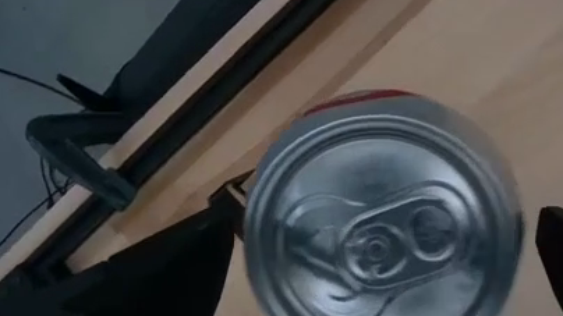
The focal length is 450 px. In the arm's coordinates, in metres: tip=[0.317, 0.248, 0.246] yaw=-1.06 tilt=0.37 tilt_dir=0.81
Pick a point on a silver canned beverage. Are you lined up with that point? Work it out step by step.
Silver canned beverage: pixel (383, 228)
Going straight down, the gripper lands at: (390, 229)
Error right in the picture: about -0.001 m
Error up in the picture: about 0.004 m
Picture right, in the arm's axes = (cos(yaw), sin(yaw)) = (cos(-1.06), sin(-1.06)) = (0.489, -0.872)
Picture up, in the arm's axes = (-sin(yaw), cos(yaw)) = (0.872, 0.489)
Move = error right * picture right + error up * picture up = -0.001 * (0.489, -0.872) + 0.004 * (0.872, 0.489) = (0.003, 0.003) m
Target = tip + move = (0.317, 0.248) + (0.003, 0.003) = (0.320, 0.251) m
Length of the move = sqrt(0.003^2 + 0.003^2) = 0.004 m
Lined up (within 0.02 m)? 0.004 < 0.02, so yes
